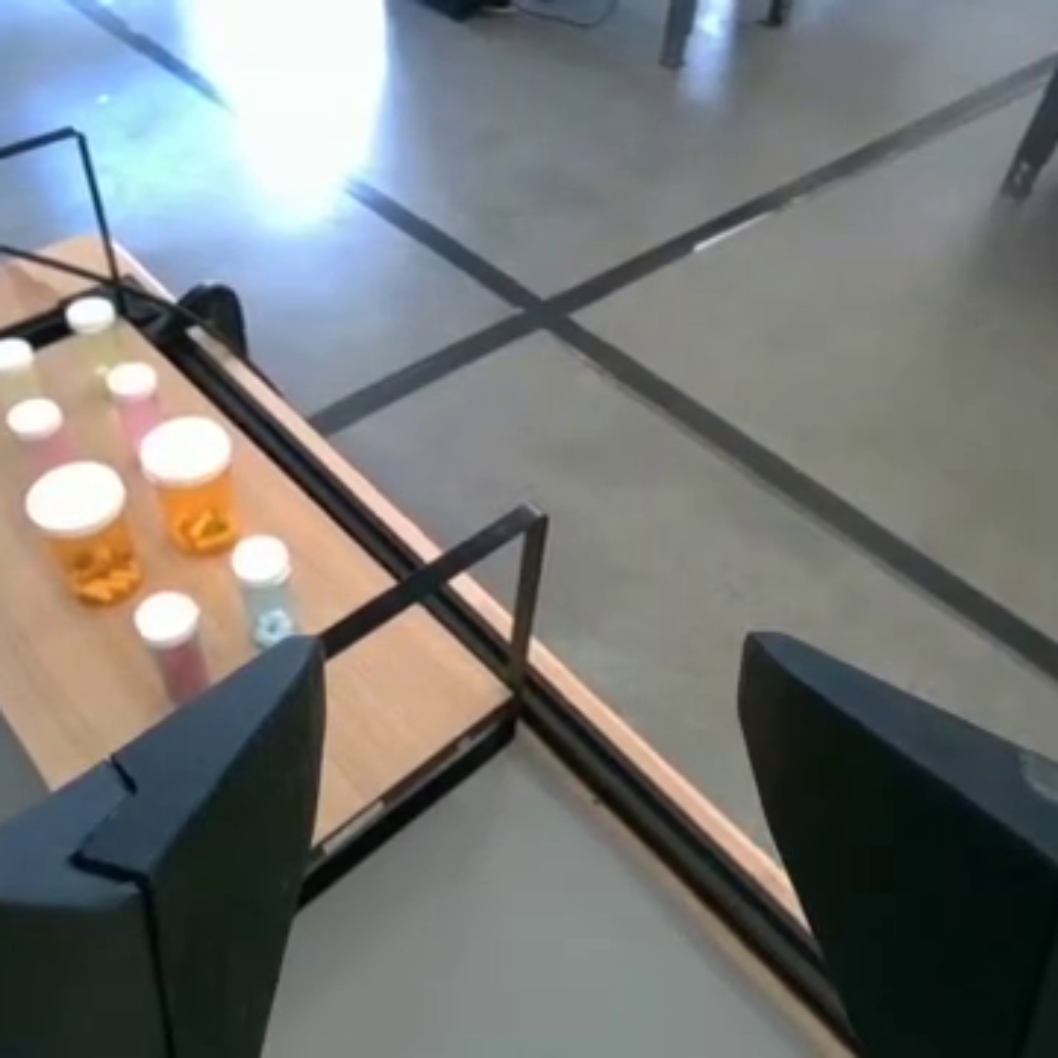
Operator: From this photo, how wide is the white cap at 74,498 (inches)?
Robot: 1.8
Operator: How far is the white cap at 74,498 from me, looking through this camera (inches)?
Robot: 18.0
